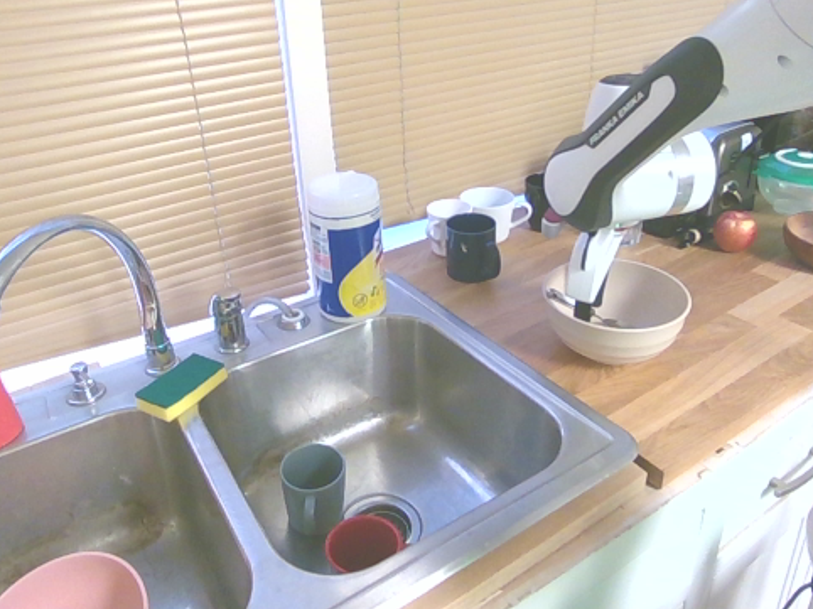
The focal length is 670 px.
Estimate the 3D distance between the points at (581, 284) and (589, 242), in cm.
5.4
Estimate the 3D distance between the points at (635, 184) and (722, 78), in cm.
16.6
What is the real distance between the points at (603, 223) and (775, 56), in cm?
23.7
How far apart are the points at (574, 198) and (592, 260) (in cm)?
14.0
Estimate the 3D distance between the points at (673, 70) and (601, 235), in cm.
29.5
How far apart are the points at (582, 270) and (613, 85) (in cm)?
21.5
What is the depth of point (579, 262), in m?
0.79
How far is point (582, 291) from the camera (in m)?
0.80
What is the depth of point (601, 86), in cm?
75.0
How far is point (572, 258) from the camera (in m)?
0.79
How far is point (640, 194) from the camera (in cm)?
66.6
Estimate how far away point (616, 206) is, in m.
0.66
